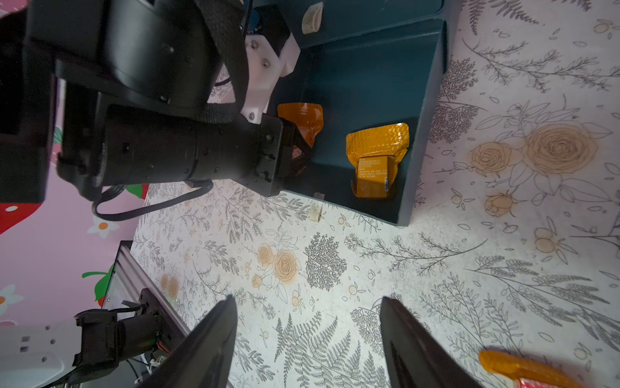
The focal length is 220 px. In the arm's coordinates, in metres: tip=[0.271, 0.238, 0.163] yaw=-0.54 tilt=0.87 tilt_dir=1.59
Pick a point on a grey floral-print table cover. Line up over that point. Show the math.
Grey floral-print table cover: pixel (500, 265)
Where the gripper would land: (388, 277)
Offset right in the image ≈ 0.090 m
Offset up in the image ≈ 0.015 m
Image right, in the arm's axes = (cos(yaw), sin(yaw)) = (cos(-0.54), sin(-0.54)) = (0.858, -0.514)
Image up, in the arm's axes = (-sin(yaw), cos(yaw)) = (0.514, 0.858)
Move = offset right × image right + offset up × image up = 0.090 × (0.858, -0.514) + 0.015 × (0.514, 0.858) = (0.085, -0.033) m
Target = tip + move = (0.271, 0.238) + (0.085, -0.033) = (0.356, 0.205) m
Length of the move = √(0.085² + (-0.033)²) = 0.091 m
Already lined up (within 0.02 m)? 0.091 ≥ 0.02, so no
